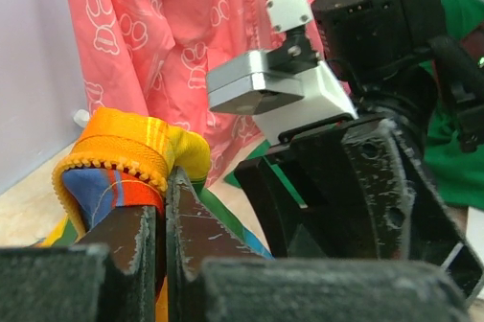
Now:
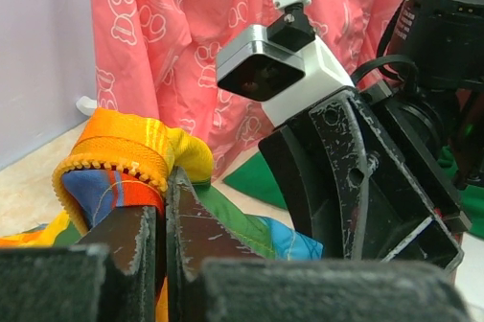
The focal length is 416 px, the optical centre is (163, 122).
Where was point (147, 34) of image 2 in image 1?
[130, 42]
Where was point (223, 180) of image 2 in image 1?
[224, 179]
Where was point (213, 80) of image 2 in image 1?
[203, 81]
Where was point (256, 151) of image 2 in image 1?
[255, 147]
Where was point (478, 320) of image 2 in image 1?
on the gripper
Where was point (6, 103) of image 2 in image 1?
[3, 124]
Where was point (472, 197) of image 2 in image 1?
[473, 171]
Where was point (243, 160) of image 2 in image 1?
[243, 156]
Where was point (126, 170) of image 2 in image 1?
moved
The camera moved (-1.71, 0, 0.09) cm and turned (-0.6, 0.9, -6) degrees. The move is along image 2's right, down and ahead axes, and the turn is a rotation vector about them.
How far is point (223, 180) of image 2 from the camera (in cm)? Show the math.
Match in image 1: (224, 179)
Lens distortion: small
Without the rotation = (224, 179) rotated by (0.6, -0.9, 6) degrees = (211, 180)
Disparity in x = 211 − 223 = -12 px
Pixels from centre = 211 − 163 = 48 px
Depth = (focal length × move right − pixels from centre × move ahead) ÷ disparity = (416 × (-1.71) − 48 × 0.09) ÷ (-12) = (-711.36 − 4.32) ÷ (-12) = -715.68 ÷ (-12) = 59.6 cm
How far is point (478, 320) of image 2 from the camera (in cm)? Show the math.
Match in image 1: it moves with the camera, so can't triangulate
Depth ≈ 2.9 cm
